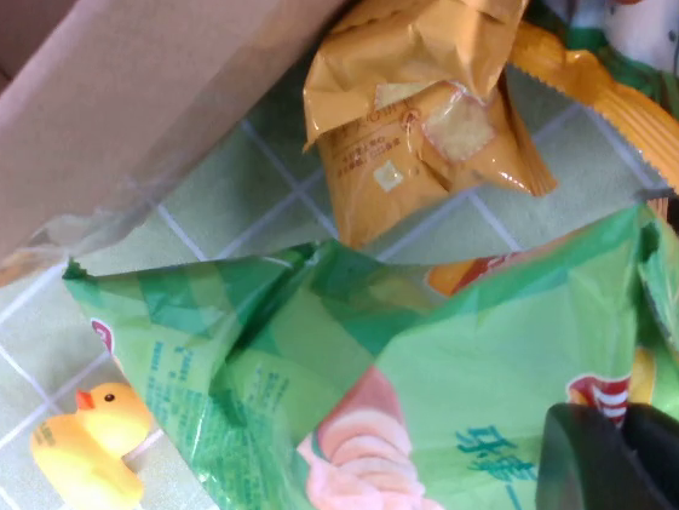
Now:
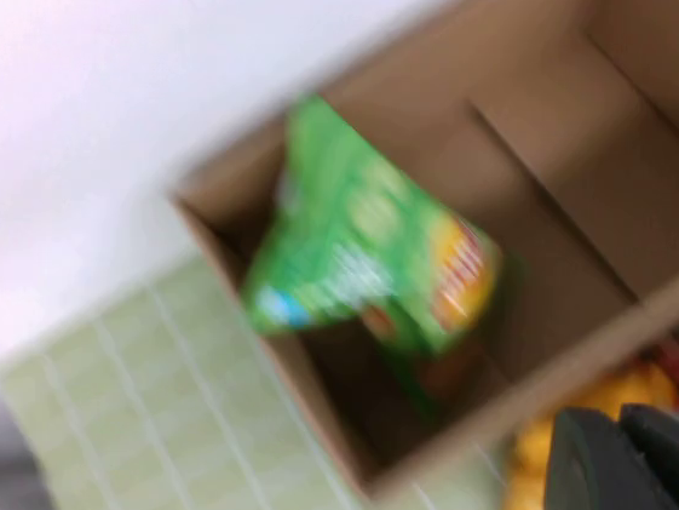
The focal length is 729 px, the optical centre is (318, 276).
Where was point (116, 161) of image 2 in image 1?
out of view
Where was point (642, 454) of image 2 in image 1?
on the gripper
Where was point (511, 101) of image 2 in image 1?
out of view
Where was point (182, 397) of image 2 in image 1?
out of view
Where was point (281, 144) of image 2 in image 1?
out of view
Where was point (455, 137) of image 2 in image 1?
out of view
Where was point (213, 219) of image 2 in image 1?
out of view
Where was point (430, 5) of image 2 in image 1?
out of view
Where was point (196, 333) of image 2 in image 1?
out of view
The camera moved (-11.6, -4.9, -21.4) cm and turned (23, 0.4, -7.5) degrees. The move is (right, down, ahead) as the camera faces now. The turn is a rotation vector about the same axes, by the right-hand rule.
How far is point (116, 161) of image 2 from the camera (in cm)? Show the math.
Same point in image 1: out of view, so can't triangulate
Depth ≈ 45.5 cm
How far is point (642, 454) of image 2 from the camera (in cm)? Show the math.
Same point in image 1: it moves with the camera, so can't triangulate
Depth ≈ 9.7 cm
